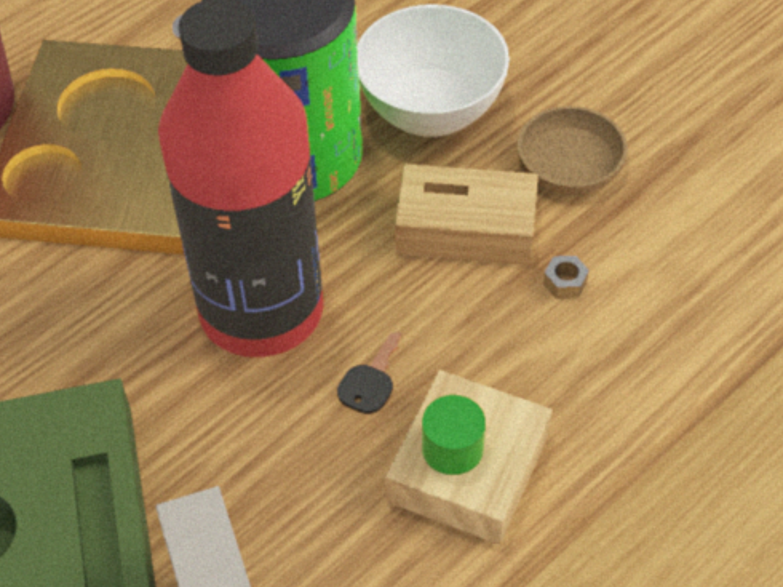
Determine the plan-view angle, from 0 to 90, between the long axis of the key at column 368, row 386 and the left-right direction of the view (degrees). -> Approximately 63°
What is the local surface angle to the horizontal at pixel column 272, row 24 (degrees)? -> Approximately 0°
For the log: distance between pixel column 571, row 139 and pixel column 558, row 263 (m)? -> Approximately 0.091m
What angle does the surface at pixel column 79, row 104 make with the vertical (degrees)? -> Approximately 90°
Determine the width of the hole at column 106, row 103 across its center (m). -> Approximately 0.054m
